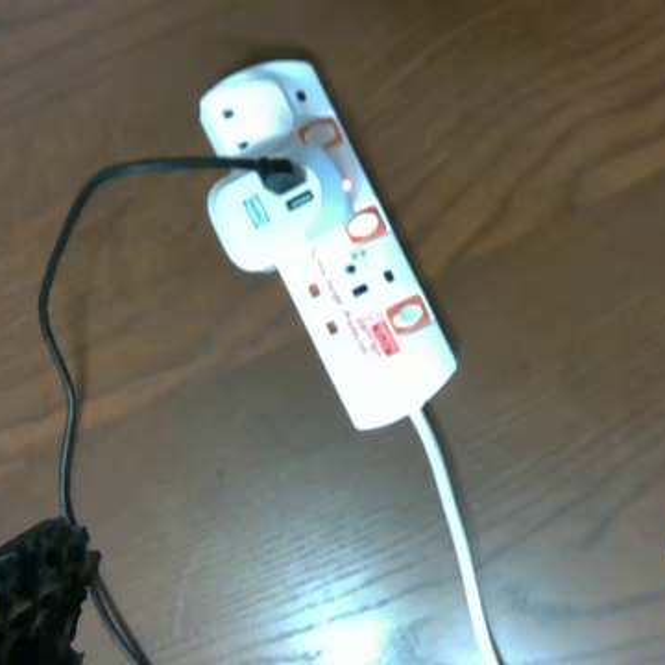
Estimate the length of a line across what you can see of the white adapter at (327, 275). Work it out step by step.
Actual span ≈ 20.3 cm
Endpoints: (229, 79), (398, 417)
Apparent span = √((398 − 229)² + (417 − 79)²) = 378 px
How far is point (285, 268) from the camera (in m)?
0.324
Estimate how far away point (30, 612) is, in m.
0.081
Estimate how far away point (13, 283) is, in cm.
36.5
